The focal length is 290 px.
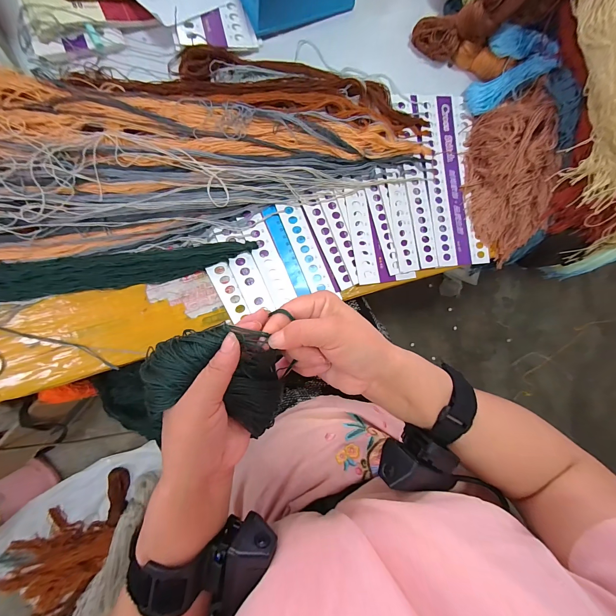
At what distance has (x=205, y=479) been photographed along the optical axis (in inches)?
7.62

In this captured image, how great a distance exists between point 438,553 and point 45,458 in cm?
105.5

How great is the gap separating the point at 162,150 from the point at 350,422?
0.376 metres

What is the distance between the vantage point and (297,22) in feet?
1.178

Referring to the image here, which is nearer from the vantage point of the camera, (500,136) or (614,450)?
(500,136)

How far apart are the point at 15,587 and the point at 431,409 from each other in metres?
1.251

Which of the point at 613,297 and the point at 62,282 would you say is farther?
the point at 613,297

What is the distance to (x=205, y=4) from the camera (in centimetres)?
34.2

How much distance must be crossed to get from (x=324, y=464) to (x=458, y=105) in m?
0.498

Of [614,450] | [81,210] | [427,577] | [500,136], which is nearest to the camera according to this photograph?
[427,577]

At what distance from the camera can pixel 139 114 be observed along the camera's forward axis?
0.321 metres

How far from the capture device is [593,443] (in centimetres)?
123.9

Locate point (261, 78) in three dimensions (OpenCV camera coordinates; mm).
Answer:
(-58, -287, 359)

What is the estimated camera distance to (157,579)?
0.614 ft

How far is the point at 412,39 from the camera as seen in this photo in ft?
1.275

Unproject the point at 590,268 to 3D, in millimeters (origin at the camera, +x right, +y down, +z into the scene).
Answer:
(463, -64, 469)

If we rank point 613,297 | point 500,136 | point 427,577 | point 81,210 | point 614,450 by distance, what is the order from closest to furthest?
point 427,577, point 81,210, point 500,136, point 613,297, point 614,450

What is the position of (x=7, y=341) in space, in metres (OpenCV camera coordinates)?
(-0.334, 0.037, 0.318)

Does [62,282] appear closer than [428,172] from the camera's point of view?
Yes

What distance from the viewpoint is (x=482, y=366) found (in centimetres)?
105.4

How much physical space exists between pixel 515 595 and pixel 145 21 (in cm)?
60.0

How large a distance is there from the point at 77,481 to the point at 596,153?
130.7cm

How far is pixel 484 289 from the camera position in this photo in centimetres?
102.2
